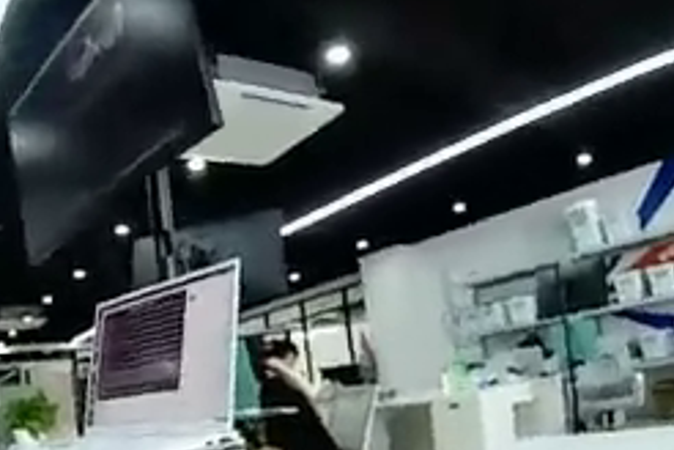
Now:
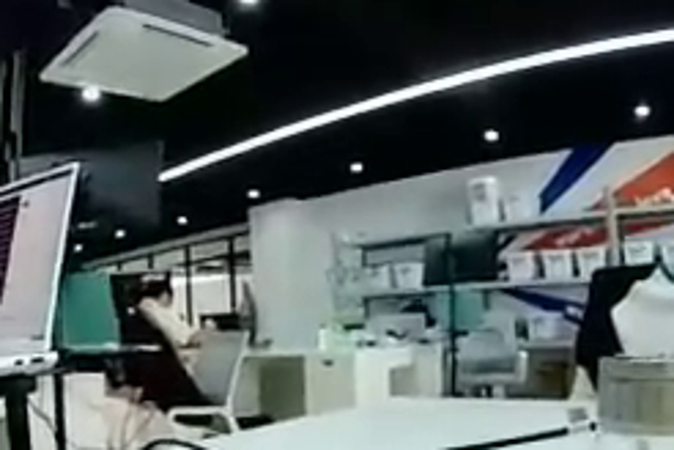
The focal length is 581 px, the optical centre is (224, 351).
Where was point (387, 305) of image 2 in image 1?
[504, 342]
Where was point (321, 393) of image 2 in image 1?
[450, 436]
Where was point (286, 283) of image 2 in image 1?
[403, 330]
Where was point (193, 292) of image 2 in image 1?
[311, 346]
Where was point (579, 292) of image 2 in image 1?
out of view
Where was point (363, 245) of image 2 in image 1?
[474, 284]
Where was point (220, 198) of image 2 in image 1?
[332, 253]
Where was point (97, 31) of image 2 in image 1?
hidden
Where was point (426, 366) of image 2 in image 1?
[548, 398]
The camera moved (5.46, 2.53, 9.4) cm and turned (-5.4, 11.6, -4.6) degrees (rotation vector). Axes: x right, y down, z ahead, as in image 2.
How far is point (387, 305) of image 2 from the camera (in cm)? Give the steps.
In image 1: (504, 342)
Lens distortion: too large to triangulate
Estimated depth ≈ 529.1 cm
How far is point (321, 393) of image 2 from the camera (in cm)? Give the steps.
In image 1: (450, 436)
Lens distortion: too large to triangulate
Estimated depth ≈ 350.9 cm
